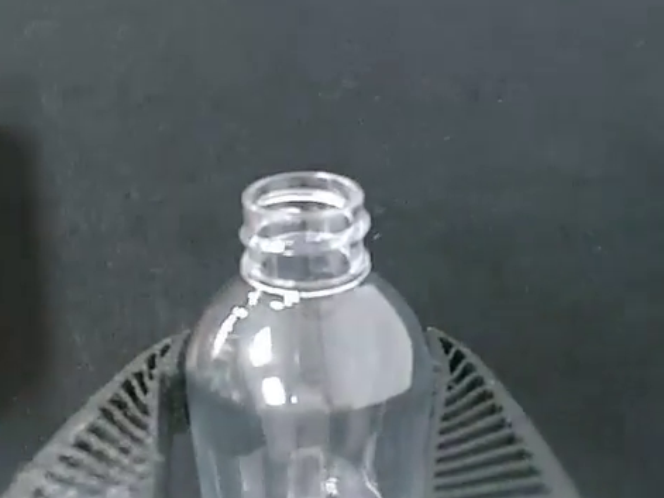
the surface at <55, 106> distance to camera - 12 in
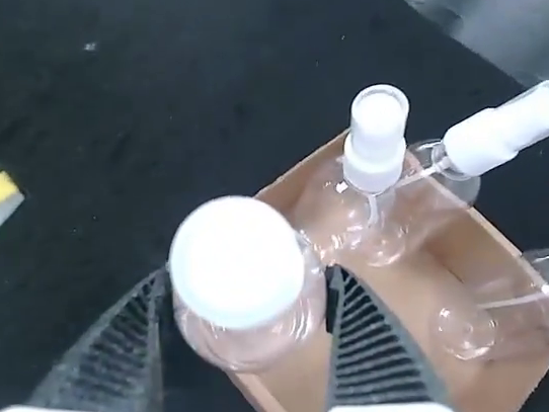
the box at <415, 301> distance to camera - 11 in
